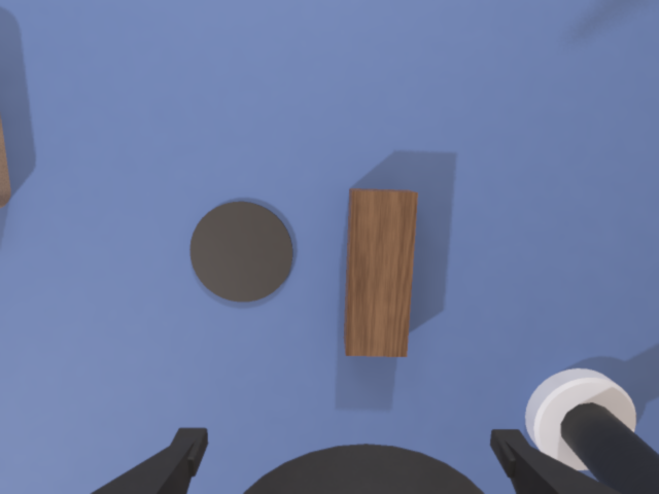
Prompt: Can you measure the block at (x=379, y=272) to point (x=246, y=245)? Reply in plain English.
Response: A straight line from the block at (x=379, y=272) to point (x=246, y=245) would be 11.4 cm long.

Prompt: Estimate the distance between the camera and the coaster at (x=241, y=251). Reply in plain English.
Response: From the viewpoint of this photo, the coaster at (x=241, y=251) is 36.5 cm away.

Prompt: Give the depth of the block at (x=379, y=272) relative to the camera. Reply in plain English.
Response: The camera is separated from the block at (x=379, y=272) by 33.5 cm.

